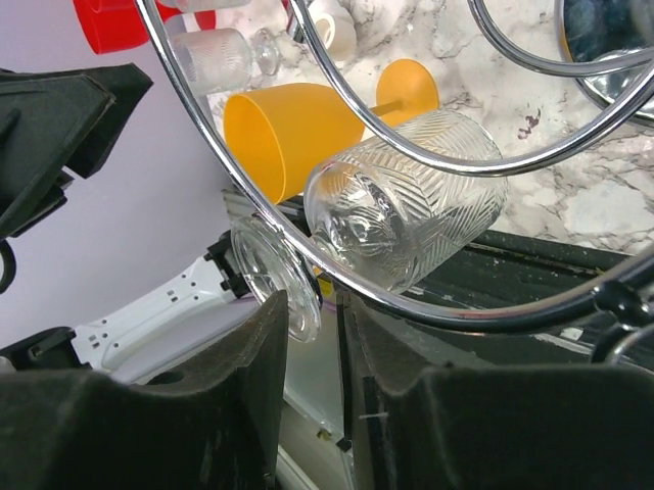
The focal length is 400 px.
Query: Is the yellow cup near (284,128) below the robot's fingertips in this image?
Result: No.
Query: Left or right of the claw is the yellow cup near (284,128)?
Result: Left, judging by the image.
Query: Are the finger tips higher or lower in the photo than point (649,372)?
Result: The finger tips are higher in the photo.
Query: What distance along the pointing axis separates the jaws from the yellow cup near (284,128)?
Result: Roughly 14.6 cm.
